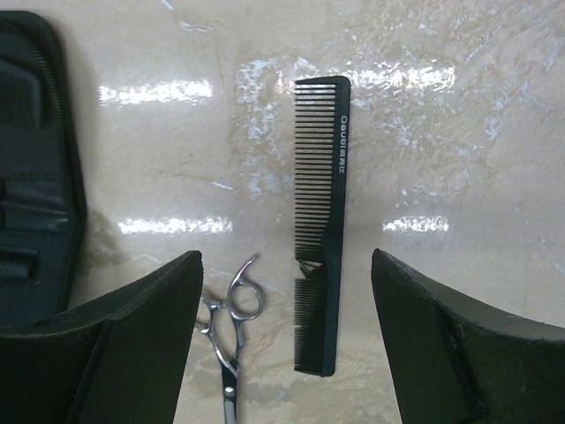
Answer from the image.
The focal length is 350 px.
the black comb @ [322, 97] range from camera (centimetres)	18.3
depth at the black case @ [41, 192] (centimetres)	20.6
the black comb @ [322, 97] width, estimated (centimetres)	2.7
the black comb @ [322, 97] longest visible dimension (centimetres)	18.3
direct distance the black comb @ [322, 97]–the black case @ [41, 192] (centimetres)	17.5
